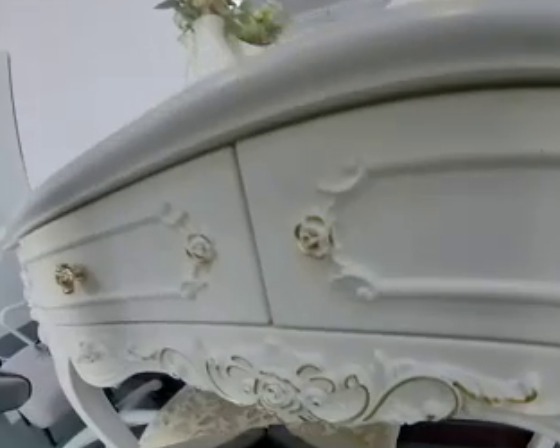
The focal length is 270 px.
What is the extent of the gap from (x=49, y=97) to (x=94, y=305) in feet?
3.841

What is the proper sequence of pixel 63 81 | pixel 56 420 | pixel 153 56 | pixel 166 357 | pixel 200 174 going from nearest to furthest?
pixel 200 174, pixel 166 357, pixel 56 420, pixel 153 56, pixel 63 81

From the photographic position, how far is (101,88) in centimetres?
76.2

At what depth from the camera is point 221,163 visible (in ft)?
0.552

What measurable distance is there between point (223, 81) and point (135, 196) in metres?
0.108

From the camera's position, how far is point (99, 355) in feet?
0.811

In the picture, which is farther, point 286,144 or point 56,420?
point 56,420

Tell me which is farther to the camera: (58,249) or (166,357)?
(58,249)

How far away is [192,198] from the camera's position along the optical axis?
0.179 metres

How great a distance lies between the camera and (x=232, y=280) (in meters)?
0.178

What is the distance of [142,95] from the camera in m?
0.695

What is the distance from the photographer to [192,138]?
0.164 m

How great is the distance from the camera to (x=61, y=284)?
229 mm

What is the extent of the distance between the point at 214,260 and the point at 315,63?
12.9 centimetres

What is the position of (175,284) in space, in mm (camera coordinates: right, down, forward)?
(-81, 44, 195)

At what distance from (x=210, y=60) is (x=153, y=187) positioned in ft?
1.326

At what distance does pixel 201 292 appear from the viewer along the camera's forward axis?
0.618 ft

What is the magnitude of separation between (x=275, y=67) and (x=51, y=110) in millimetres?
1263

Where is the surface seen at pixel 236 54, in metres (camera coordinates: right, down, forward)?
(-0.077, -0.319, 0.490)

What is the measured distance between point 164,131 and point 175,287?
11.2cm

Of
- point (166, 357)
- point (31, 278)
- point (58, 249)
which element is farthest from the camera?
point (31, 278)

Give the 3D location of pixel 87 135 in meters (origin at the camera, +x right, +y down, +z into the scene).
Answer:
(-0.648, -0.337, 0.831)

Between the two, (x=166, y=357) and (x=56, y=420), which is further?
(x=56, y=420)
